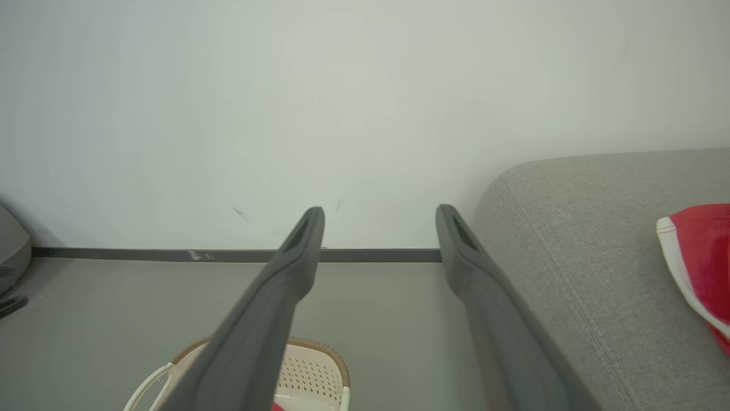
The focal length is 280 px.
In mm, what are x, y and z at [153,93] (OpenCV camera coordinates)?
(-411, -215, 538)

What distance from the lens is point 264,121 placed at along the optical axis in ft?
1.800

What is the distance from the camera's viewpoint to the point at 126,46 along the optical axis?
1.602 feet

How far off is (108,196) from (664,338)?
3.460ft

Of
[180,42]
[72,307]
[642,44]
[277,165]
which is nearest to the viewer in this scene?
[642,44]

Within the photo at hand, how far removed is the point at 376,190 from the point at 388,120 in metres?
0.158

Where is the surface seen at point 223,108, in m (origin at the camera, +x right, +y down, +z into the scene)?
(-0.272, -0.185, 0.541)

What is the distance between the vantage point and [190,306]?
70.7 centimetres

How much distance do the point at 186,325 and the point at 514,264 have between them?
0.716 m

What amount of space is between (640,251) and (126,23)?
0.783 meters

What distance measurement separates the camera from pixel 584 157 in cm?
42.9

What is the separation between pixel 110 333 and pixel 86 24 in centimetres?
67.5

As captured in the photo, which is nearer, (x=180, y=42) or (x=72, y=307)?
(x=180, y=42)

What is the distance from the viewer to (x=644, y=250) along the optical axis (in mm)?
257

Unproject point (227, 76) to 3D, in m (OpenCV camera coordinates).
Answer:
(-0.246, -0.229, 0.502)

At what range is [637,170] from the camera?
35.8cm

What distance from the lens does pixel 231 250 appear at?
79.9cm

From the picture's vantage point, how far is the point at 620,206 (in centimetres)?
30.7

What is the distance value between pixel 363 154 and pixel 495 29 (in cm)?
29.6

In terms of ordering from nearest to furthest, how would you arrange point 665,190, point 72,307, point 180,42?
point 665,190 < point 180,42 < point 72,307

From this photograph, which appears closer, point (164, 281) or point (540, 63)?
point (540, 63)

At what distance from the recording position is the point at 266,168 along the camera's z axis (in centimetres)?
61.5

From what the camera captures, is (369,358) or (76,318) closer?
(369,358)
